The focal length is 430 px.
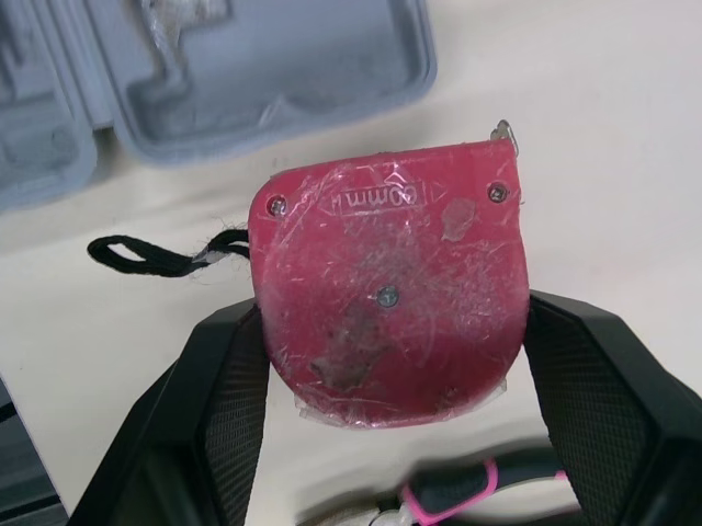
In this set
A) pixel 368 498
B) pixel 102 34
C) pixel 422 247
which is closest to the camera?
pixel 422 247

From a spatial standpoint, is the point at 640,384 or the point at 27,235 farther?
the point at 27,235

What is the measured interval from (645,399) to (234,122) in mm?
154

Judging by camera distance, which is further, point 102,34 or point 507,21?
point 507,21

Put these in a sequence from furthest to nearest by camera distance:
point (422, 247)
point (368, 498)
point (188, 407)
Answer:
point (368, 498)
point (422, 247)
point (188, 407)

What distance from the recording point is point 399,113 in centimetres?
17.7

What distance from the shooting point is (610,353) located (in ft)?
0.23

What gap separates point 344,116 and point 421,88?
30 mm

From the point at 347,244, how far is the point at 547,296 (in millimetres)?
47

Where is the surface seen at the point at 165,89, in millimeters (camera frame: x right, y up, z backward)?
(-71, 66, -158)

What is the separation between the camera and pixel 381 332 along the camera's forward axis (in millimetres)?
87

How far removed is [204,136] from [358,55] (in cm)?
6.7

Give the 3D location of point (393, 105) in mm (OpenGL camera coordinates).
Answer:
(14, 60, -160)

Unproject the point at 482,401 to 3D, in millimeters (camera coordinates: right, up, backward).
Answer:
(26, -28, -89)

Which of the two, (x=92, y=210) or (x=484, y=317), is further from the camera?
(x=92, y=210)

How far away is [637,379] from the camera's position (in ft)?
0.21

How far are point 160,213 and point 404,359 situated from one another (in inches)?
5.11

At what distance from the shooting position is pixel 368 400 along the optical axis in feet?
0.29

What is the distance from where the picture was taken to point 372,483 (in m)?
0.21

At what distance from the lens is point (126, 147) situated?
0.498 feet

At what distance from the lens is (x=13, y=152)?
0.15 meters

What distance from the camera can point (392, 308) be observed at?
8.7 cm
